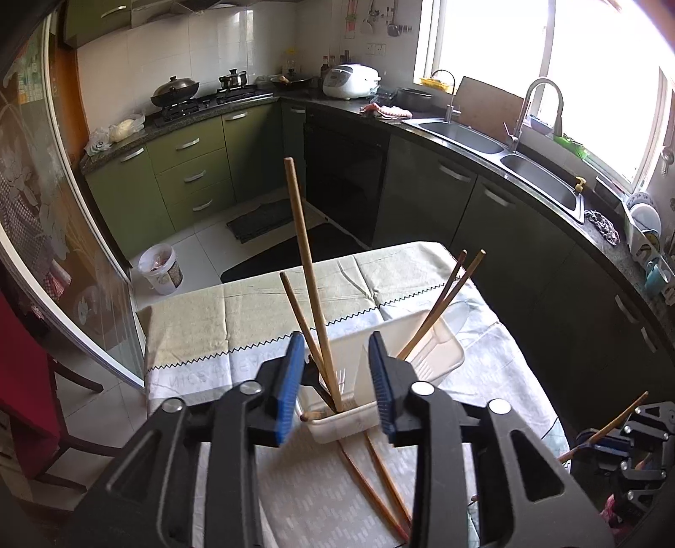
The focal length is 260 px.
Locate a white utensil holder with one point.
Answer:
(342,428)

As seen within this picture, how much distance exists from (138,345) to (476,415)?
136.1cm

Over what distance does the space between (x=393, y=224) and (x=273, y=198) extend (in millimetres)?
1040

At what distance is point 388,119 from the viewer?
92.5 centimetres

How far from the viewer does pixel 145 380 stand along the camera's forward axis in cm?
30.1

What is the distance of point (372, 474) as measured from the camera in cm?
24.8

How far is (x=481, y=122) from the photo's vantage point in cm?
97.6

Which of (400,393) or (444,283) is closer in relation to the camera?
(400,393)

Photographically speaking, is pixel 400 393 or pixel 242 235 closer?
pixel 400 393

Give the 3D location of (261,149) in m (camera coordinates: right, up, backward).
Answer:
(-0.487, 0.835, -1.518)

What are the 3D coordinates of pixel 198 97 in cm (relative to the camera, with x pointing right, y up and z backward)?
(-100.6, 131.4, -137.4)

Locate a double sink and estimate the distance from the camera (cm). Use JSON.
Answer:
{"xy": [544, 177], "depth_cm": 80.1}

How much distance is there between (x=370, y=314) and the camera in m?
0.407

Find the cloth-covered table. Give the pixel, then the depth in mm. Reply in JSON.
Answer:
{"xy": [236, 321], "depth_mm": 388}

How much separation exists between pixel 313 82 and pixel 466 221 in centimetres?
143.4

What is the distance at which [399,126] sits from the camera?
0.876m

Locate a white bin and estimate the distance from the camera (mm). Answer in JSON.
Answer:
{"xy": [160, 270], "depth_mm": 1141}

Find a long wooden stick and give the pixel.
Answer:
(307, 270)

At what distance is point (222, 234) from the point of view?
161.5 cm

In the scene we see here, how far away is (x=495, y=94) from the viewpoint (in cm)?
86.7

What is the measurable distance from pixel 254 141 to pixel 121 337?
135.4cm

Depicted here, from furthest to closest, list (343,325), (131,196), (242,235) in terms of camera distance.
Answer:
(242,235) > (131,196) > (343,325)
